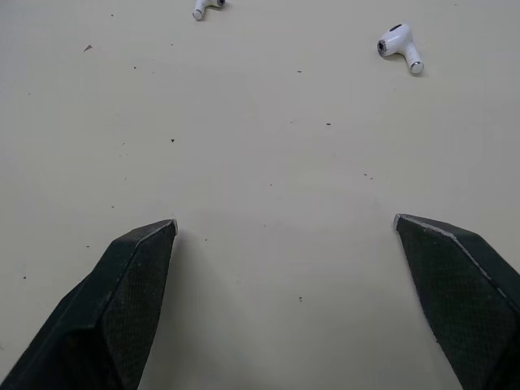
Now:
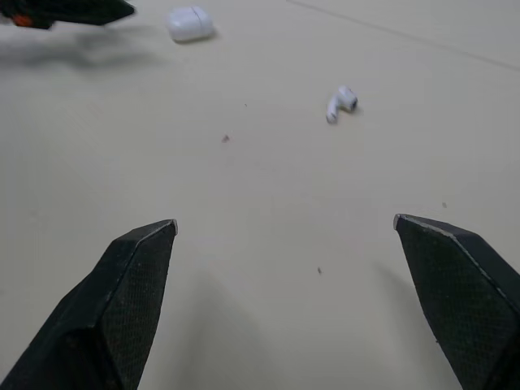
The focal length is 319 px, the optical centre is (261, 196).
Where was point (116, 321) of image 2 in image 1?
on the gripper
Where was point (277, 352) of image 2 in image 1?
[118, 198]
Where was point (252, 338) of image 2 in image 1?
[94, 193]
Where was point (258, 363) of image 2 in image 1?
[97, 209]
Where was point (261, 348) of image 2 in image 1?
[102, 199]
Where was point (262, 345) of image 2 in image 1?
[103, 196]
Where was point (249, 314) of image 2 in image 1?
[94, 175]
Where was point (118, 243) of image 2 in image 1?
on the gripper
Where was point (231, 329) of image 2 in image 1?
[72, 189]
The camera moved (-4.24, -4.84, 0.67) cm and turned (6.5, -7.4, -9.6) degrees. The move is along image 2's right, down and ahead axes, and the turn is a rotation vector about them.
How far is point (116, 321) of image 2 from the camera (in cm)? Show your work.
Same point in image 1: it moves with the camera, so can't triangulate
Depth ~ 6.2 cm
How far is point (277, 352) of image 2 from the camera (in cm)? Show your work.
Same point in image 1: (118, 198)
Lens distortion: small
Corrected for the turn = (118, 198) rotated by (-6.5, 7.4, 9.6) degrees = (163, 214)
Parallax in y = 214 - 352 = -138 px
Pixels from centre = 214 - 196 = 18 px
Depth = (focal length * move down - pixels from centre * move ahead) / parallax = (319 * (-4.84) - 18 * 0.67) / (-138) = (-1543.96 - 12.06) / (-138) = -1556.02 / (-138) = 11.3 cm
